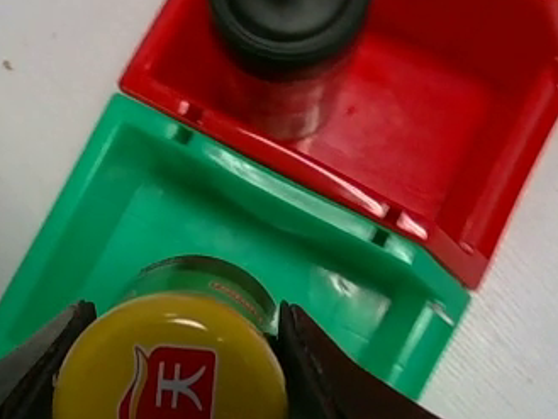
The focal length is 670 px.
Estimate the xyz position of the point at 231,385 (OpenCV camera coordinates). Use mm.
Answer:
(-7, 25, 94)

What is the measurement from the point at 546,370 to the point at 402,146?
0.437 ft

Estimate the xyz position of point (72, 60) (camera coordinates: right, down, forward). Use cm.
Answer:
(-11.2, -8.0, 35.3)

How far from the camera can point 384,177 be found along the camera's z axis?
348mm

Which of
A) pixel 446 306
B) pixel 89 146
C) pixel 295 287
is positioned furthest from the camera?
pixel 295 287

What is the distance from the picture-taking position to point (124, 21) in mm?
357

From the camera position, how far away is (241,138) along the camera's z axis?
270mm

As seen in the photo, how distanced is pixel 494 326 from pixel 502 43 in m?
0.137

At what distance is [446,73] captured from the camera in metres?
0.357

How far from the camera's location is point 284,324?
5.09 inches

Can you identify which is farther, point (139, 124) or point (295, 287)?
point (295, 287)

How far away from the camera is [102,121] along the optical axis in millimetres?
271

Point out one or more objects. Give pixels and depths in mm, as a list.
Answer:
- slim bottle (168, 411): 92 mm

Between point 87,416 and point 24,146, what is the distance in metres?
0.284

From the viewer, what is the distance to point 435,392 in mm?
336

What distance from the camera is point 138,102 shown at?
272mm

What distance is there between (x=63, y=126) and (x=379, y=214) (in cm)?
18.0

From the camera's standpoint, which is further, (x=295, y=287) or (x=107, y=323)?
(x=295, y=287)
